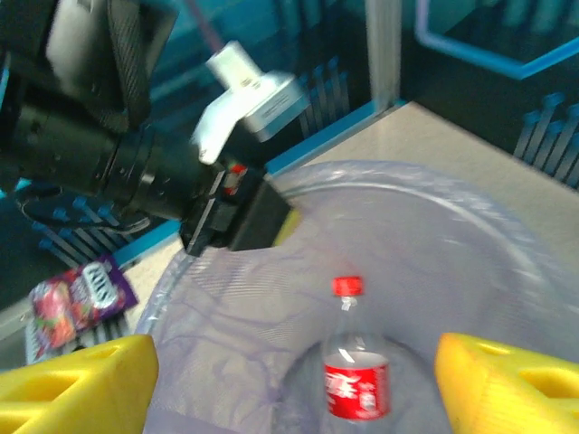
What's the distance from my viewpoint to the spot at (523, 359)? In inches, please. Tell me briefly.
Answer: Along the camera's viewing axis, the spot at (523, 359) is 2.9 inches out.
How much distance separates the camera from the spot at (371, 141)? In inches, please. Tell me briefly.
Answer: The z-distance from the camera to the spot at (371, 141) is 28.5 inches.
Tell me how far into the scene the spot at (15, 300) sits, measured from the camera. In inches, please. Tell me briefly.
Answer: Looking through the camera, the spot at (15, 300) is about 25.9 inches away.
Give the depth of the spot at (538, 45) relative to the camera. In inches, please. Tell me briefly.
Answer: The distance between the lens and the spot at (538, 45) is 19.3 inches.
Quick one: depth of the spot at (124, 180)? In inches, please. Tell me briefly.
Answer: The range from the camera to the spot at (124, 180) is 8.4 inches.
Depth estimate for the spot at (127, 370), please. In inches, please. Tell me briefly.
Answer: Measured from the camera, the spot at (127, 370) is 3.0 inches away.
Distance of the spot at (456, 122) from the lens? In inches, please. Tell me briefly.
Answer: The estimated depth of the spot at (456, 122) from the camera is 27.2 inches.
distance the spot at (456, 122) and the spot at (371, 141)
In inches, please. Tell me briefly.
Answer: The 3D distance between the spot at (456, 122) and the spot at (371, 141) comes to 6.6 inches.
